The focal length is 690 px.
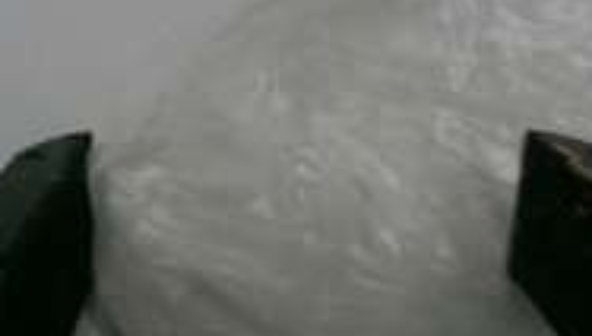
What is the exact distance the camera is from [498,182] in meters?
0.099

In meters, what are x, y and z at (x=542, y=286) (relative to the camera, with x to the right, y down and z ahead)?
(0.030, 0.014, 0.089)

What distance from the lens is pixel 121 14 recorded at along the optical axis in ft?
0.411

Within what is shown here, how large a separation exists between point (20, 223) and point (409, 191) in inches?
2.03

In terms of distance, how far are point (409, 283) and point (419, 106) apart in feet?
0.085

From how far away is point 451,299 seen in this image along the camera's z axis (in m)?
0.092

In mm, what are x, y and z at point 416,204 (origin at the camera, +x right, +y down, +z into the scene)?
(16, 5, 96)

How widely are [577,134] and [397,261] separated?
34mm

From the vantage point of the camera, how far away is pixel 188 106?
0.099 meters

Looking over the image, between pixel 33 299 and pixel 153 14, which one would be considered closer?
pixel 33 299

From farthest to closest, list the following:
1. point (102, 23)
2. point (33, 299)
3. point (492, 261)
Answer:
1. point (102, 23)
2. point (492, 261)
3. point (33, 299)

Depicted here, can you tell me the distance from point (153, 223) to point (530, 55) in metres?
0.062

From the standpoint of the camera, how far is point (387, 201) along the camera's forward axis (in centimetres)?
9.6

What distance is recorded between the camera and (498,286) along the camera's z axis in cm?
9.3

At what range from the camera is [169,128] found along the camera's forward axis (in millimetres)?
97

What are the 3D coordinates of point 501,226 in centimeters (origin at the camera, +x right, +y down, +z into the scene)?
(2.8, 0.8, 9.7)

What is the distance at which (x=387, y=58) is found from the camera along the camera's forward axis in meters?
0.106

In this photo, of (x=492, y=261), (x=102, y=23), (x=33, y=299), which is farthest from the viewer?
(x=102, y=23)

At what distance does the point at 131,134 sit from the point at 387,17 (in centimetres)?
4.6

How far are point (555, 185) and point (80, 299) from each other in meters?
0.060

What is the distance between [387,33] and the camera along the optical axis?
0.357 feet

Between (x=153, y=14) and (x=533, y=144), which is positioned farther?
(x=153, y=14)

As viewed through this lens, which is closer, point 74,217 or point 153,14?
point 74,217
